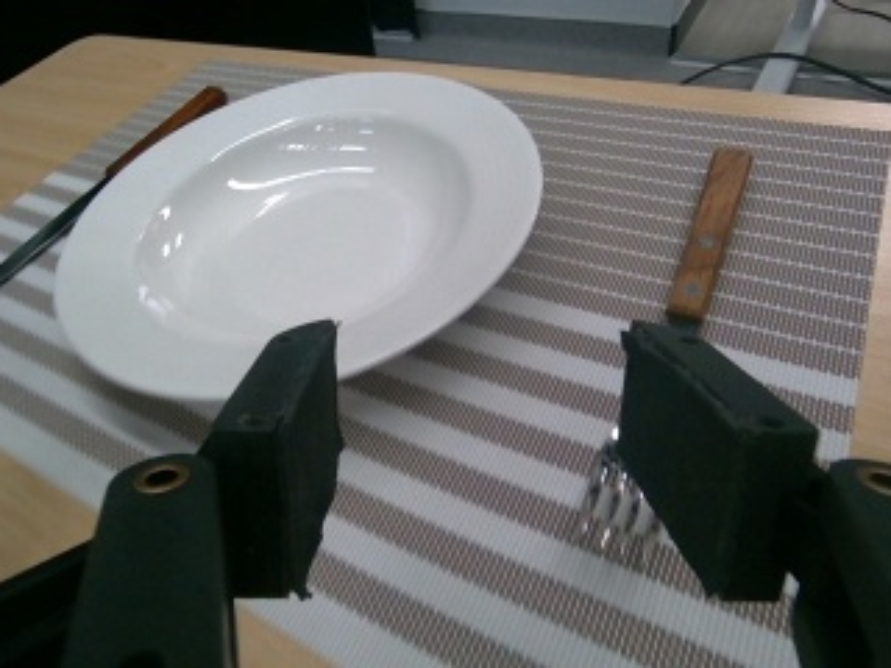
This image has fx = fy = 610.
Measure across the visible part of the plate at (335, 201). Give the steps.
Physical size ≈ 20.4 cm
Opposite edges: (55, 311), (540, 162)
Size in the image = √((540 - 55)² + (311 - 162)²) = 507 px
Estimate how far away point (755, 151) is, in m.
0.285
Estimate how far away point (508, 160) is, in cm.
25.7
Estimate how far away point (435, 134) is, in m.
0.291
